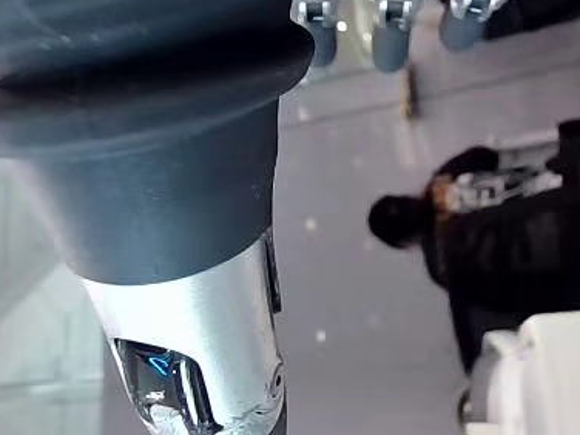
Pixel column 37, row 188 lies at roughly 72 mm from the camera.
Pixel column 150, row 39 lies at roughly 55 mm from the camera.
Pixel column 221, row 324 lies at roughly 97 mm from the camera.
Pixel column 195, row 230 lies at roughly 80 mm from the camera.
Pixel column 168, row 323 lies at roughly 95 mm from the camera.
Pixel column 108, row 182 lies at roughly 70 mm from the camera.
